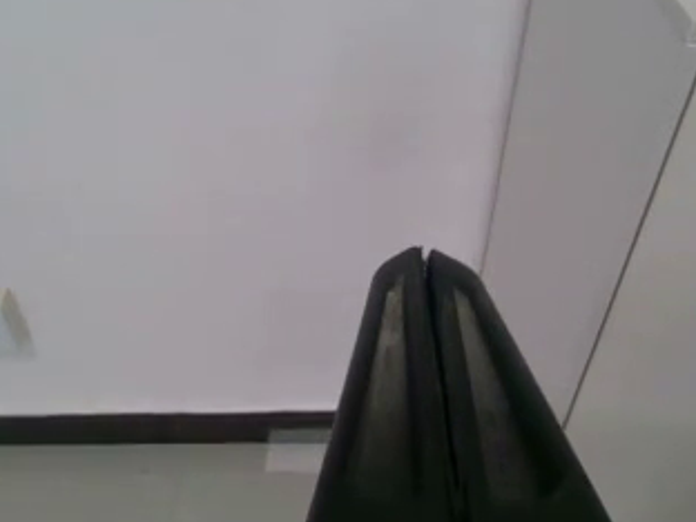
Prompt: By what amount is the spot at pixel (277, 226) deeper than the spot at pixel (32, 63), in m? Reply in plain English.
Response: With the spot at pixel (32, 63) set to zero depth, the spot at pixel (277, 226) sits at 0.11 m.

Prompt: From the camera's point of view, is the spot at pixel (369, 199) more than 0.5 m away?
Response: yes

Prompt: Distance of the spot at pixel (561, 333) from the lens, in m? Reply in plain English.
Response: The distance between the lens and the spot at pixel (561, 333) is 0.46 m.

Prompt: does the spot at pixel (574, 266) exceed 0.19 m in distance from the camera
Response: yes

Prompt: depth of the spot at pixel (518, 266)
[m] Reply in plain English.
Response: The z-distance from the camera to the spot at pixel (518, 266) is 0.56 m.

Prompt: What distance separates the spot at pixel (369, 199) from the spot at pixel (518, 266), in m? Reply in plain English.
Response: A string stretched from the spot at pixel (369, 199) to the spot at pixel (518, 266) would measure 0.16 m.

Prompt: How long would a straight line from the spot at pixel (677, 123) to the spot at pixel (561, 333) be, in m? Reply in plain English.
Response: The spot at pixel (677, 123) and the spot at pixel (561, 333) sit about 0.19 m from each other.

